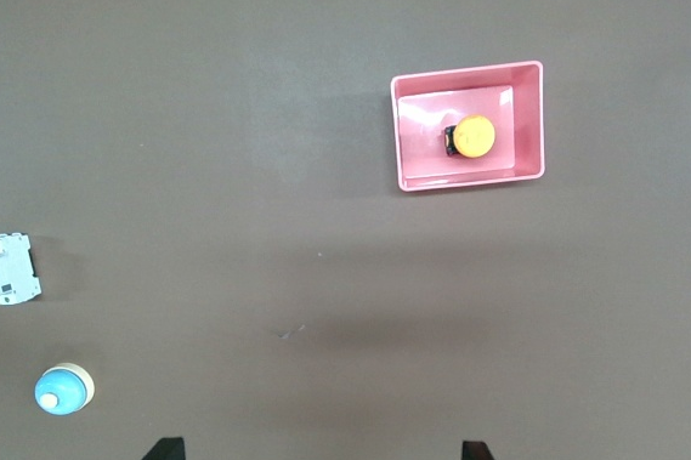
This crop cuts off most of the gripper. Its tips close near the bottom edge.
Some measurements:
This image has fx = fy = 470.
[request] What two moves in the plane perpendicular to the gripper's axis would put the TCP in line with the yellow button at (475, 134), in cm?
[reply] right by 12.4, up by 16.6
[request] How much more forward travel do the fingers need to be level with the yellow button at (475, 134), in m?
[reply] 0.300
